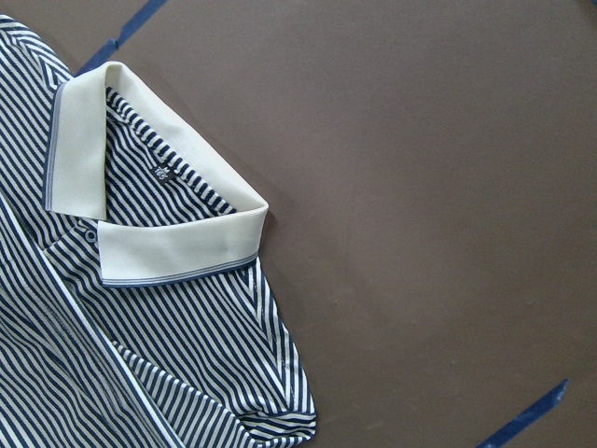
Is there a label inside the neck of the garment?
Yes, there is a small dark label inside the neck.
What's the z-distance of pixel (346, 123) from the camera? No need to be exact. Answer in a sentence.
Looking through the camera, pixel (346, 123) is about 31 centimeters away.
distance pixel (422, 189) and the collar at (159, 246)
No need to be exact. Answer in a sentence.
The segment joining pixel (422, 189) and the collar at (159, 246) has a length of 19 centimeters.
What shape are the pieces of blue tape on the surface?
Long, narrow strips
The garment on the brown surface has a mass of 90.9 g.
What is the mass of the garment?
The garment has a mass of 90.9 g.
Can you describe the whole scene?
A dark-and-white striped garment with a pale collar lies on the left side of a plain brown surface. Strips of blue tape are stuck to the surface near the upper left and lower right, and much of the right side is empty.
